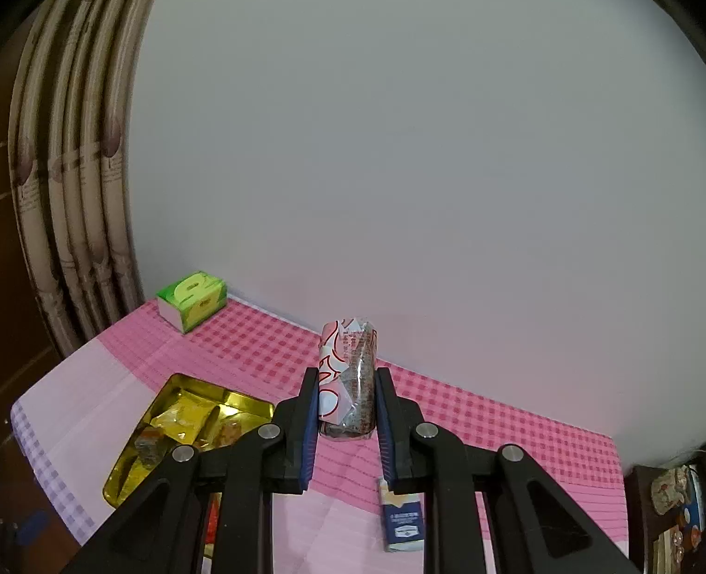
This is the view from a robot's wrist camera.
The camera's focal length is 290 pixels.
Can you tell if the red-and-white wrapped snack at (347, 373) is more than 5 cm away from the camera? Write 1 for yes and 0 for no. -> 1
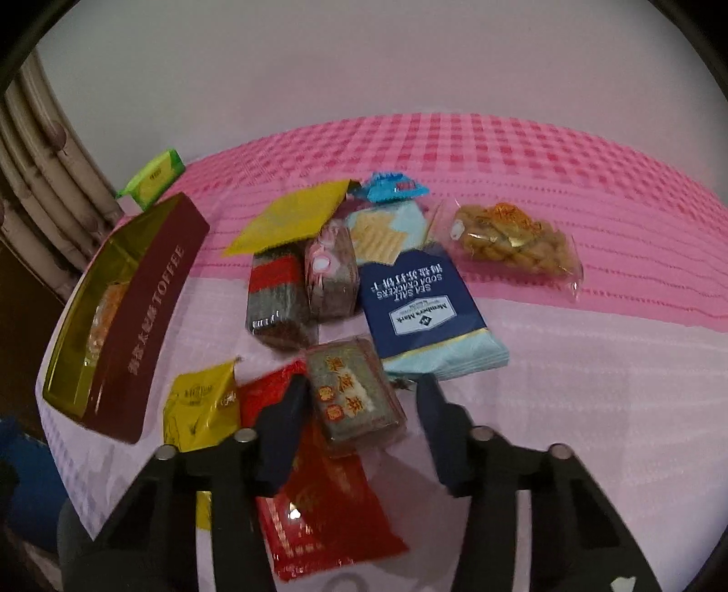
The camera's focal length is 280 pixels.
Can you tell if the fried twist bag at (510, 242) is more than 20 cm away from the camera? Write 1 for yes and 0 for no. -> 0
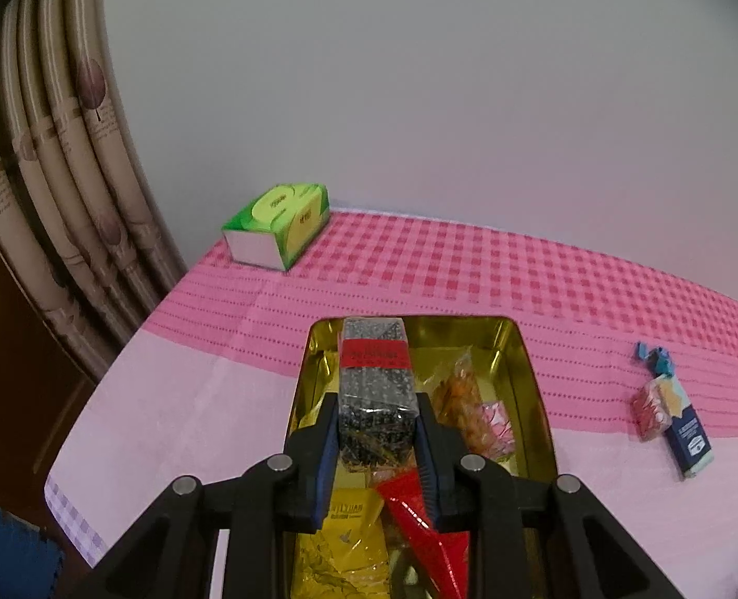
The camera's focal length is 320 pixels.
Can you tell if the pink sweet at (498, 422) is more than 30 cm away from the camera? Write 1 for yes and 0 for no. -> 0
